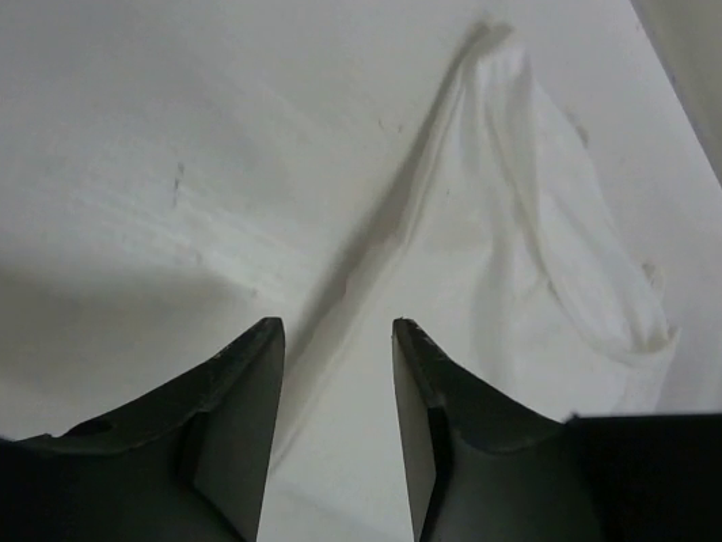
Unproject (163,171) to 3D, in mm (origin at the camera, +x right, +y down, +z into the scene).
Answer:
(-60, -30, 158)

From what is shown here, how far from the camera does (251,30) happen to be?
0.561 ft

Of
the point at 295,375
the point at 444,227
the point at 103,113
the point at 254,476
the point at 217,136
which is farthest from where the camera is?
the point at 444,227

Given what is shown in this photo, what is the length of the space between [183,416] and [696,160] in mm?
467

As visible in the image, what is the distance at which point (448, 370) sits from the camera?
0.103 m

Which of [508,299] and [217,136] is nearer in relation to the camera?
[217,136]

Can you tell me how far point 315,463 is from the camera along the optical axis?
20.9 centimetres

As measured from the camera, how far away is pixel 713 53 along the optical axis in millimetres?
377

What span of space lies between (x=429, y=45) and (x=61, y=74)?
143 millimetres

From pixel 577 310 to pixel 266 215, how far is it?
226 mm

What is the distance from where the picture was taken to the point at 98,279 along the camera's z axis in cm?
15.0

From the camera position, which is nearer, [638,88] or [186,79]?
[186,79]

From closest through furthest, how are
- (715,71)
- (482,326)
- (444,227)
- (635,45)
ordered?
(444,227) → (482,326) → (635,45) → (715,71)

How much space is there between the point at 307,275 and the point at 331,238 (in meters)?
0.017

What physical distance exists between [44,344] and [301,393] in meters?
0.091

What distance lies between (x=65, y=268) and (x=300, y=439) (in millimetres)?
106

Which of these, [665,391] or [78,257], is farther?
[665,391]

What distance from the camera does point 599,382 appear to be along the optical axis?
14.09 inches

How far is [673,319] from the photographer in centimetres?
43.3

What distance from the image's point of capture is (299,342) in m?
0.197

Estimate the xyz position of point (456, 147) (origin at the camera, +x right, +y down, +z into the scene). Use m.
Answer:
(0.043, -0.056, 0.240)

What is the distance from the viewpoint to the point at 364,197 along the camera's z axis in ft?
0.686

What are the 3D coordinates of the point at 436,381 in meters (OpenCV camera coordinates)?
(0.014, 0.020, 0.096)
